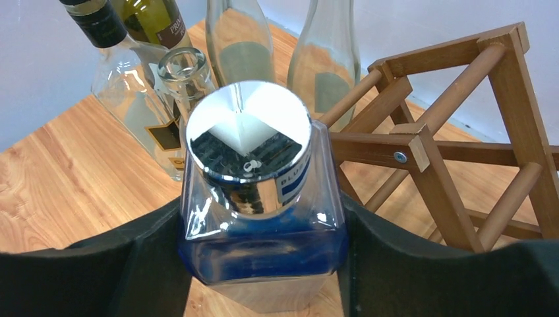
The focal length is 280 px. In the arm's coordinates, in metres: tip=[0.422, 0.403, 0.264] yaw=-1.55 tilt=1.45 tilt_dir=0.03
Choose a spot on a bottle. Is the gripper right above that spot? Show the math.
Bottle: at (262, 237)
Going straight down, the gripper lands at: (265, 194)
Error right in the picture ~ 0.003 m
Error up in the picture ~ -0.036 m
Picture right, in the arm's axes = (cos(yaw), sin(yaw)) = (cos(-1.55), sin(-1.55)) = (0.021, -1.000)
Picture up, in the arm's axes = (-sin(yaw), cos(yaw)) = (1.000, 0.021)
Move = error right * picture right + error up * picture up = 0.003 * (0.021, -1.000) + (-0.036) * (1.000, 0.021) = (-0.036, -0.004) m
New position = tip + move = (0.422, 0.403) + (-0.036, -0.004) = (0.386, 0.399) m
Distance to move = sqrt((-0.036)**2 + (-0.004)**2) = 0.036 m
Lined up (within 0.02 m)? 0.036 >= 0.02, so no
